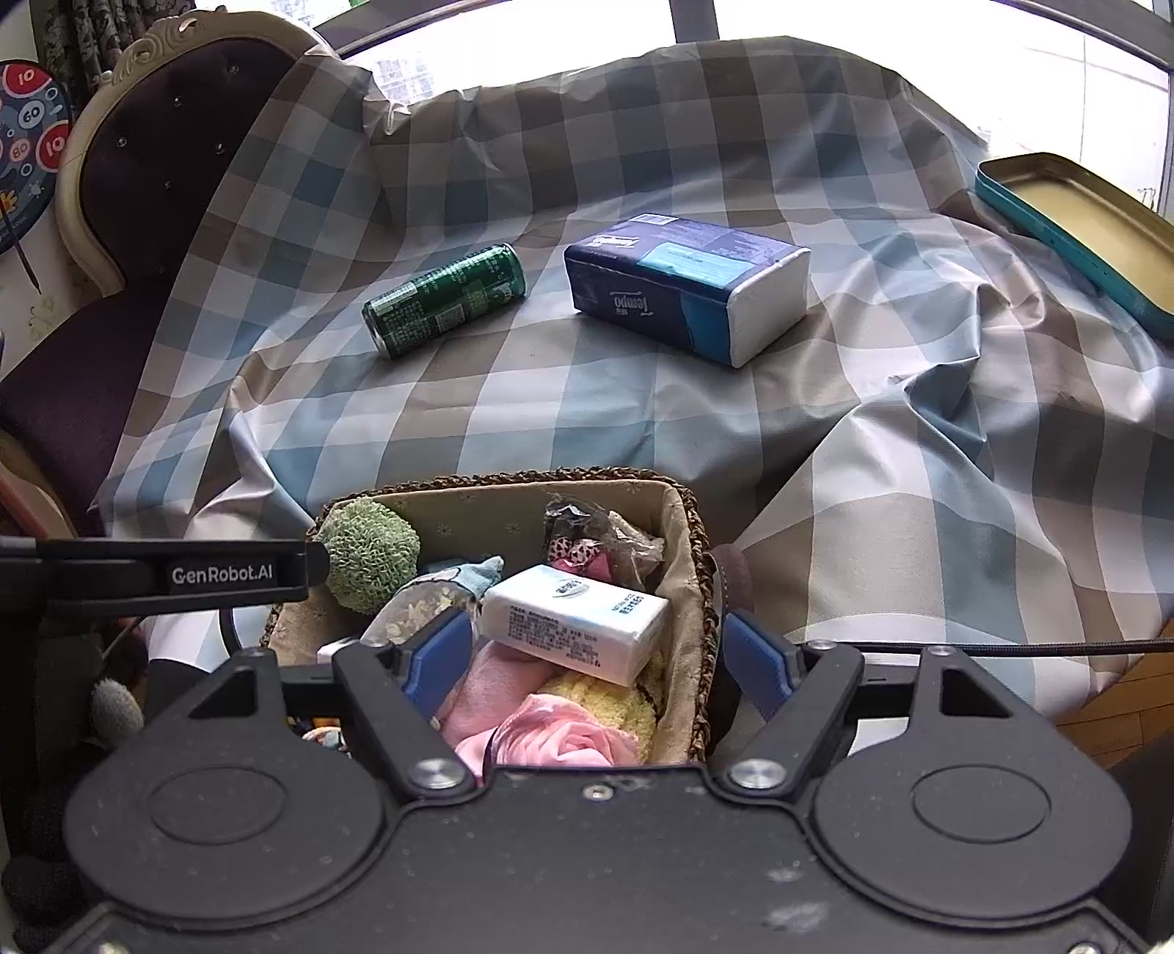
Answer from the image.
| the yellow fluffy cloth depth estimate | 22.1 cm |
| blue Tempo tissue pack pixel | <690, 283> |
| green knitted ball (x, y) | <371, 555> |
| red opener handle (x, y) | red opener handle not visible |
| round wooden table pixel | not in this picture |
